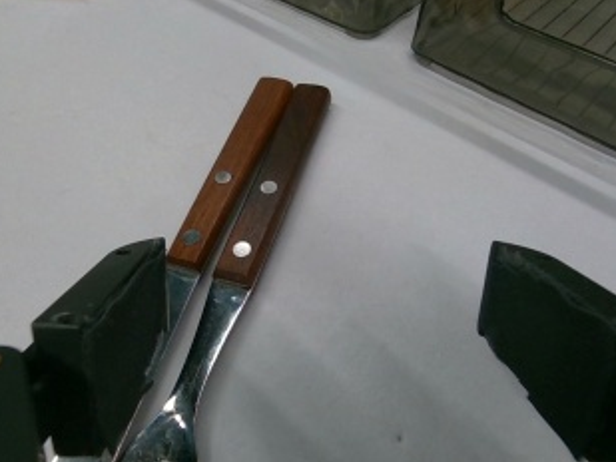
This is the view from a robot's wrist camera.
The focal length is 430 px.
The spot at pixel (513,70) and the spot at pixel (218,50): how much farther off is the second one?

Approximately 35 millimeters.

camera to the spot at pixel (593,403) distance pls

The camera is 67 millimeters from the spot at pixel (593,403).

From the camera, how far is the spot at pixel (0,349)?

Somewhere near 62 millimeters.

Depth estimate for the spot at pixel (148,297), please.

Looks like 83 millimeters.

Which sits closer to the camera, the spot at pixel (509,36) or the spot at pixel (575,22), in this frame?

The spot at pixel (509,36) is closest.

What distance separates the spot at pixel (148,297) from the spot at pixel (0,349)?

I get 26 millimeters.

